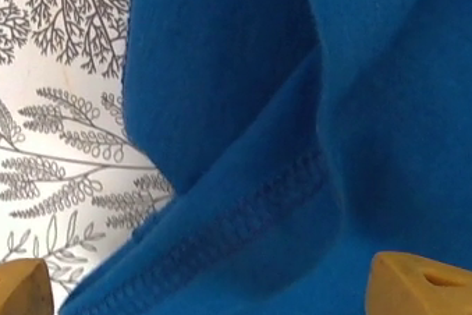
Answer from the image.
- how far to the inside-out t-shirt @ (428, 24) from the fingertips
[inches]
- It measures 2.6 in.
